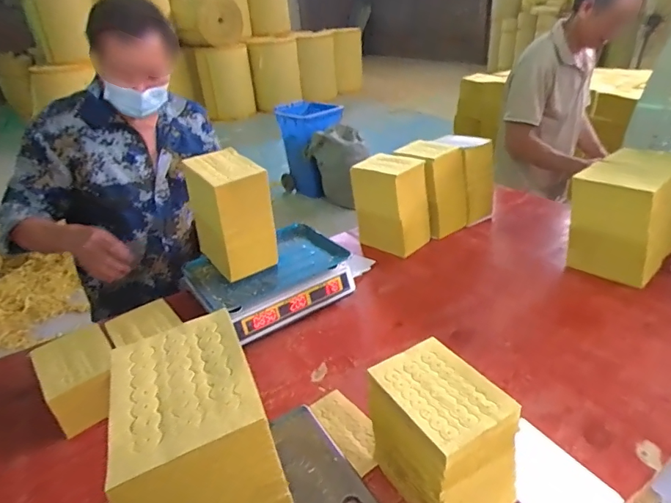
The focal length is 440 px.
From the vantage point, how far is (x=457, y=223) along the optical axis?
121.9cm

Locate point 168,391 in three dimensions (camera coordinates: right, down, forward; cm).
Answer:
(-14.3, 12.0, 38.0)

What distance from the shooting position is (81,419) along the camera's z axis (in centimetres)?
71.9

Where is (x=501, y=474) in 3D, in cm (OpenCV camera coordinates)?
(20.5, 27.5, 54.7)

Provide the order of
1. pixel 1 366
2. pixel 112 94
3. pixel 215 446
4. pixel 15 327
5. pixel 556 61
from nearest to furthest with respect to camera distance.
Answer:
pixel 215 446 → pixel 1 366 → pixel 112 94 → pixel 556 61 → pixel 15 327

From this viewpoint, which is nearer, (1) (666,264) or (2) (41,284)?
(1) (666,264)

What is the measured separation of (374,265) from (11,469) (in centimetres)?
77.0

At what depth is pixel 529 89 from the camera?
142.0 centimetres

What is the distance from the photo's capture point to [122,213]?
103.5 centimetres

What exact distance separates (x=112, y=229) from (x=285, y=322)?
487mm

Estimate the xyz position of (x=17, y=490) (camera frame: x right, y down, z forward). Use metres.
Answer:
(-0.450, 0.338, 0.632)

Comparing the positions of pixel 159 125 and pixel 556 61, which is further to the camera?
pixel 556 61

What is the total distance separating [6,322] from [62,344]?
168.2cm

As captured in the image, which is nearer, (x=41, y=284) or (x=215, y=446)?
(x=215, y=446)

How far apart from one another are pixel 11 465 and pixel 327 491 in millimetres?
510

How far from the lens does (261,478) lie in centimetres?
35.8

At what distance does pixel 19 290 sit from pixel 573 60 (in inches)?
105.00

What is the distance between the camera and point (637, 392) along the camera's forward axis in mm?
707

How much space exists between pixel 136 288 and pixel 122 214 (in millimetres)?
196

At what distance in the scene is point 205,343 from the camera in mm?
424

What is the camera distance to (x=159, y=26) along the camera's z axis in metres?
0.905

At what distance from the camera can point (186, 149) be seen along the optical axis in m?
1.136

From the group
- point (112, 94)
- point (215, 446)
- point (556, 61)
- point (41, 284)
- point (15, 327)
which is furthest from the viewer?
point (41, 284)
